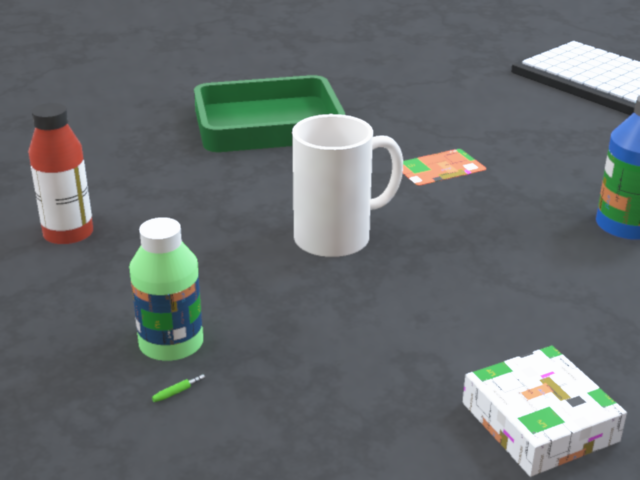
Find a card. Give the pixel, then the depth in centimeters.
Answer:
[440,167], 103.2 centimeters

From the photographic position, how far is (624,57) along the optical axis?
1.264m

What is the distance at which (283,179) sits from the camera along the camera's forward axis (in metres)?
1.010

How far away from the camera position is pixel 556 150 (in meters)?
1.070

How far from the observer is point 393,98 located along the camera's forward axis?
1190 mm

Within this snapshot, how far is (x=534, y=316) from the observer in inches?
31.73

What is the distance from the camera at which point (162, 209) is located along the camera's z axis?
0.956 meters

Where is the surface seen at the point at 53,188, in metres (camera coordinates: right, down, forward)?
(-0.241, -0.047, 0.869)

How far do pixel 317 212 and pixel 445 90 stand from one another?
16.48 inches

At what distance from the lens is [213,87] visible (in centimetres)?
115.6

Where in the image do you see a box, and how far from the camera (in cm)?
(543,409), 66.6 cm

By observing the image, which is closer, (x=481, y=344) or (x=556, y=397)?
(x=556, y=397)

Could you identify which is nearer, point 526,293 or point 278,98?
point 526,293

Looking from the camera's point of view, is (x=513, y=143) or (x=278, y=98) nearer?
(x=513, y=143)

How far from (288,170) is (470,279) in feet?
0.870

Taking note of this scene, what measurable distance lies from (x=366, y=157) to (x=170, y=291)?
22.7 cm

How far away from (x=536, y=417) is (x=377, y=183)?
0.398 m

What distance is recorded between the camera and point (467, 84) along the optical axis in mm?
1229

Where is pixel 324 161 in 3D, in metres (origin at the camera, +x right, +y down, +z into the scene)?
(0.004, -0.068, 0.833)
